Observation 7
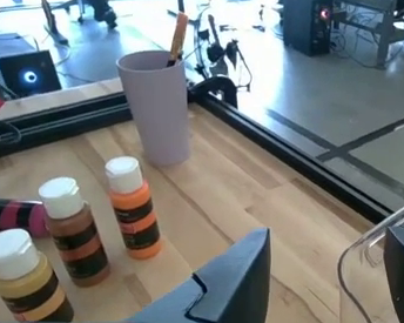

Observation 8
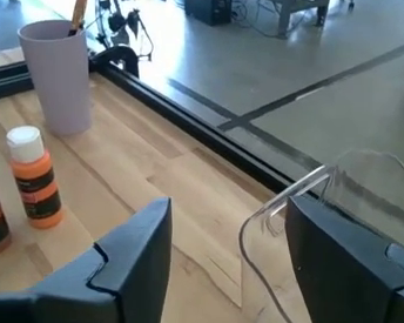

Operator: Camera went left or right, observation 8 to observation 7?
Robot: left
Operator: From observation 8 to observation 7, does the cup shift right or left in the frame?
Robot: right
